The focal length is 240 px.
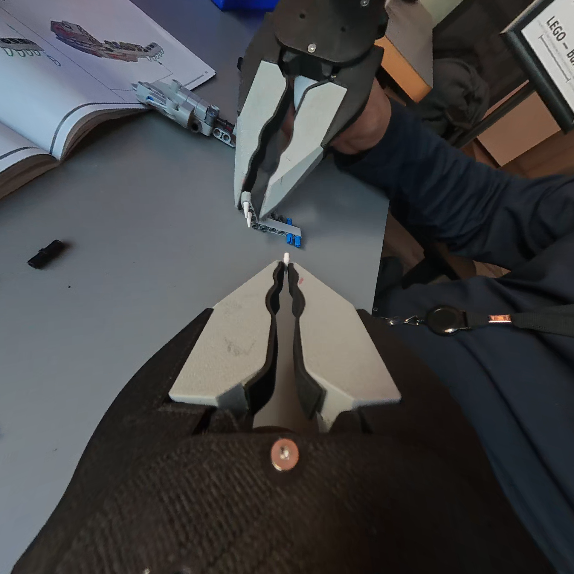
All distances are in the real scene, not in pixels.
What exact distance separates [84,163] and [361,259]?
231 mm

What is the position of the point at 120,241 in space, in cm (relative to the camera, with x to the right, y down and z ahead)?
(-9.6, -2.6, 13.9)

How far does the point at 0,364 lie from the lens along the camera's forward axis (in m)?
0.098

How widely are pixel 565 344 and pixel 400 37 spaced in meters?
0.635

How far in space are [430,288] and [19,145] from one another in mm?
375

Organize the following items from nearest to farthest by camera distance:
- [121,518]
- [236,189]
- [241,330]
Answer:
[121,518]
[241,330]
[236,189]

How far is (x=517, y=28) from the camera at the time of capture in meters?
0.459

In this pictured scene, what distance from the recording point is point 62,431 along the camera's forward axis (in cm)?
9.9

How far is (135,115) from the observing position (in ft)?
0.579

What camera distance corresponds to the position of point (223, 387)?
6.7 cm

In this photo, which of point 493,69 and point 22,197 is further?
point 493,69

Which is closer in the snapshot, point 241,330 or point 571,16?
point 241,330

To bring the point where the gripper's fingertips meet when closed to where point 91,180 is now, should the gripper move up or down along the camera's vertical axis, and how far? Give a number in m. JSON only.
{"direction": "up", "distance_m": 0.048}

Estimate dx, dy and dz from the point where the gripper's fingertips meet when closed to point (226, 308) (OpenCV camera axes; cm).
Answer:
(-2.4, 2.4, -5.7)

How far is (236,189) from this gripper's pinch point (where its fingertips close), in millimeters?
74

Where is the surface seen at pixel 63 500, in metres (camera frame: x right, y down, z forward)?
(-0.044, 0.042, 0.047)

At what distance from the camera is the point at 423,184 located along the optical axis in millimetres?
312

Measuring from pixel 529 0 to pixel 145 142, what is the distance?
1571mm

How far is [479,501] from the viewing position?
0.046 m

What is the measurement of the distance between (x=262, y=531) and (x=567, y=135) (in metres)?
6.692

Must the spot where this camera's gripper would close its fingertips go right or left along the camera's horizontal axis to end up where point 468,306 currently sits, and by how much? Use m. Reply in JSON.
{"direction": "right", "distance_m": 0.191}

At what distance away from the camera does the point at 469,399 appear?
20.6 cm

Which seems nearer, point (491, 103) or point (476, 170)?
point (476, 170)

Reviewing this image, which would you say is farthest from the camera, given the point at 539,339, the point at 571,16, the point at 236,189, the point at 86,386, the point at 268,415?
the point at 571,16

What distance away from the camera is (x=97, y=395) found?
4.30 inches

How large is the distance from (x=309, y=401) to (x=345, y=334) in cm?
2.5

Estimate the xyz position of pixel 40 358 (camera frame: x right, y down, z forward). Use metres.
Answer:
(-0.107, 0.031, 0.104)
